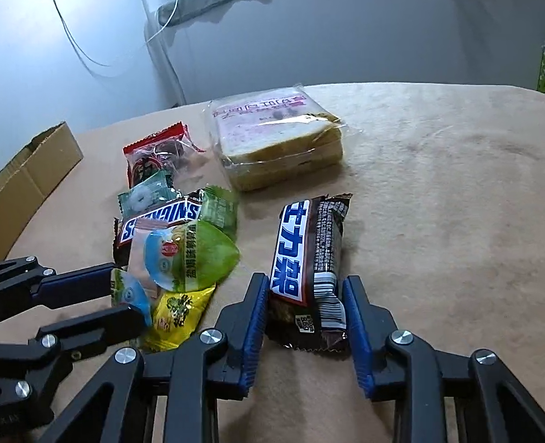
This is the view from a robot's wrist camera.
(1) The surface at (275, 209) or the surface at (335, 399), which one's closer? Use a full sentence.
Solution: Looking at the surface at (335, 399) and the surface at (275, 209), what sits nearer the lens is the surface at (335, 399).
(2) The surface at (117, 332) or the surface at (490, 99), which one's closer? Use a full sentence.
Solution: Looking at the surface at (490, 99) and the surface at (117, 332), what sits nearer the lens is the surface at (117, 332).
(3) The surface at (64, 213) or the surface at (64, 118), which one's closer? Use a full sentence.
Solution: Looking at the surface at (64, 118) and the surface at (64, 213), what sits nearer the lens is the surface at (64, 213).
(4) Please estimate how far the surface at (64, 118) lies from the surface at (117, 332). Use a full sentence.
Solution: The segment joining the surface at (64, 118) and the surface at (117, 332) has a length of 23.0 in.
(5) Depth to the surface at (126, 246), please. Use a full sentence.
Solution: In camera coordinates, the surface at (126, 246) has a depth of 6.4 in.
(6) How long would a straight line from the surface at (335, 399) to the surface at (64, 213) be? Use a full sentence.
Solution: Taking depth into account, the surface at (335, 399) and the surface at (64, 213) are 12.4 in apart.
